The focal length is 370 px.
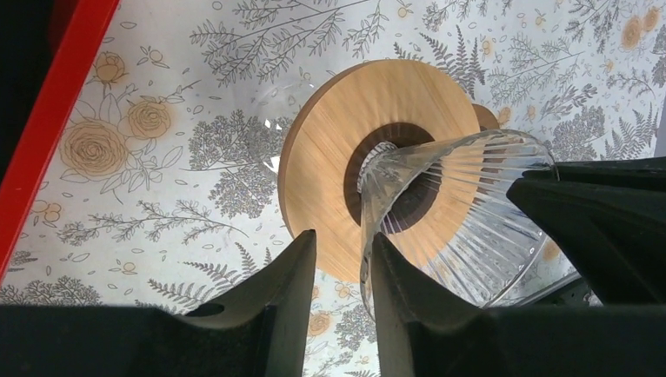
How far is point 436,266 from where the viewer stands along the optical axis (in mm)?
217

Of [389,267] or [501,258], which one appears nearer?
[389,267]

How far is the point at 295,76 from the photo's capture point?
30.1 centimetres

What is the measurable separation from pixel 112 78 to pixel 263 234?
0.530 ft

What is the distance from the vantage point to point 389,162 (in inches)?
6.89

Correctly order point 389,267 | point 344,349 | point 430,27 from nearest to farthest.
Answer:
point 389,267 → point 430,27 → point 344,349

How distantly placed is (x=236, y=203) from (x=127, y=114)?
10.3 centimetres

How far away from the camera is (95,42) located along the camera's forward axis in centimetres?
17.9

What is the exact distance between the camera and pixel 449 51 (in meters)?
0.356

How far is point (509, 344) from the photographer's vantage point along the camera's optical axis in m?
0.031

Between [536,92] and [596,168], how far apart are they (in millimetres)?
332

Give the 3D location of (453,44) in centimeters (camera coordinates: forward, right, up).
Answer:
(35.4, 11.6, 13.9)

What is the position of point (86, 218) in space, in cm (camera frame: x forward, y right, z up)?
(27.0, -17.4, -2.1)

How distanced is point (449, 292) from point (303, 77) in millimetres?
253

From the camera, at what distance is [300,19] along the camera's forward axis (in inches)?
11.42

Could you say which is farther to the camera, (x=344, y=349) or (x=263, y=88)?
(x=344, y=349)

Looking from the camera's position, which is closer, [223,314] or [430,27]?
[223,314]

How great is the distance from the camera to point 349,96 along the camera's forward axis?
168mm

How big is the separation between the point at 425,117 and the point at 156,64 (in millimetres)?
189

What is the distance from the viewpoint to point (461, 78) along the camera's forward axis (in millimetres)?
370

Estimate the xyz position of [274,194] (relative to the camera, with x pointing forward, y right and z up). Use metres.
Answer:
(0.324, -0.050, -0.005)

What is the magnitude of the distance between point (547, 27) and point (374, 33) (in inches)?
8.71

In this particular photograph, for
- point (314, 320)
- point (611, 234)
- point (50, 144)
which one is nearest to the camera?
point (611, 234)
